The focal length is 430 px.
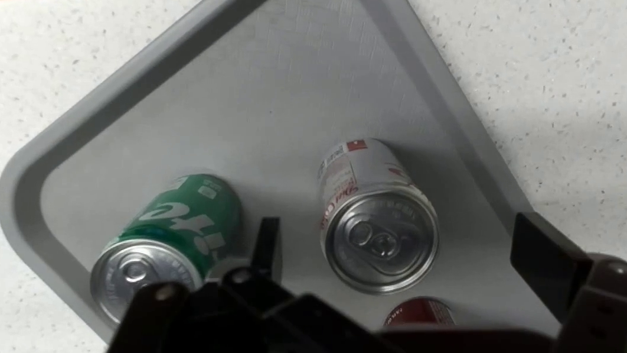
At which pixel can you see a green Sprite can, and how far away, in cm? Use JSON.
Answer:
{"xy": [195, 211], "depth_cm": 23.6}

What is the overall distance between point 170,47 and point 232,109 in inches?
2.08

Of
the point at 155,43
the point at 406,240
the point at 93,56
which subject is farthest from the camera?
the point at 93,56

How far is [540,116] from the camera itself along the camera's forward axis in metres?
0.29

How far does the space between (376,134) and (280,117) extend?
0.07 metres

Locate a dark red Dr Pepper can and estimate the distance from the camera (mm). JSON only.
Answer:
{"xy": [420, 312], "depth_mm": 303}

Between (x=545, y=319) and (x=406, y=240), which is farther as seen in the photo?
(x=545, y=319)

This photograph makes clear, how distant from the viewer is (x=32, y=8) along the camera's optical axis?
27.0 cm

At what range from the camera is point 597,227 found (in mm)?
311

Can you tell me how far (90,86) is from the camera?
11.13 inches

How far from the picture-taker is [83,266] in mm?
315

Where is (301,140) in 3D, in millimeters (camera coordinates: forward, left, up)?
(290, 8, 24)

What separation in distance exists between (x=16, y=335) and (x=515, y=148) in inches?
15.65

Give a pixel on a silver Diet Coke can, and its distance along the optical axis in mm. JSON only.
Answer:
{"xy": [365, 173], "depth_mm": 213}

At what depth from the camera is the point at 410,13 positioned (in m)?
0.25

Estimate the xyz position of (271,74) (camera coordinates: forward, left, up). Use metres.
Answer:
(0.278, 0.027, 0.066)

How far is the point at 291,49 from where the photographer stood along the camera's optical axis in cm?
27.4

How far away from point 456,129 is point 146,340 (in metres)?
0.24

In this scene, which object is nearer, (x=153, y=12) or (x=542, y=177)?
(x=153, y=12)

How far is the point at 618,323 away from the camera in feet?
0.27
